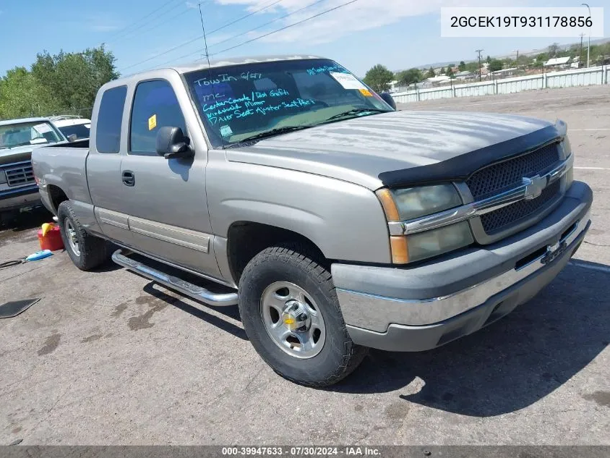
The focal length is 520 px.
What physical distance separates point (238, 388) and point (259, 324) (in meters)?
0.42

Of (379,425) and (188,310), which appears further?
(188,310)

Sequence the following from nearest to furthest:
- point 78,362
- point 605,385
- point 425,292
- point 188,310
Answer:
point 425,292, point 605,385, point 78,362, point 188,310

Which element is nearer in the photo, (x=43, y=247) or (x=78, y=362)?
(x=78, y=362)

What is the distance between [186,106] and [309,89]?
0.97m

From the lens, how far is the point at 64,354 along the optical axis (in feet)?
13.4

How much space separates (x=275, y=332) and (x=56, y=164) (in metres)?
3.74

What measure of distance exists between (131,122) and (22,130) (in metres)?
7.22

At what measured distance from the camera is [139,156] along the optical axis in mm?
4015

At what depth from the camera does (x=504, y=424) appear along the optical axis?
2.60 metres

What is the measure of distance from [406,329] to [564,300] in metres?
1.95

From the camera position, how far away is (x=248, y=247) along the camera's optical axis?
3437 millimetres

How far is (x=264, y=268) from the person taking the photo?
9.90 feet

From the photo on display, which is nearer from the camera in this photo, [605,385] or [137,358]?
[605,385]

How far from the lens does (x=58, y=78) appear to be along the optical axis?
146 feet

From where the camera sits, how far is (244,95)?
12.0 feet

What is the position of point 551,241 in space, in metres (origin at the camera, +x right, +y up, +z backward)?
(1.32, -0.07, -2.81)

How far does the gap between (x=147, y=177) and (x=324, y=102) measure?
144cm

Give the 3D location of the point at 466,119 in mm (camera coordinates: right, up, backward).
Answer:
(1071, 728, -3458)

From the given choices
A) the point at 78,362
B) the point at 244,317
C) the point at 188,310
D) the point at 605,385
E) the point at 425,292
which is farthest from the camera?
the point at 188,310

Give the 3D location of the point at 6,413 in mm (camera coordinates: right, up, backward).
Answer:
(-1911, -1181, -3340)

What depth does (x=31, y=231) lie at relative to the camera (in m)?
9.15

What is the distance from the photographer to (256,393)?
3166 mm
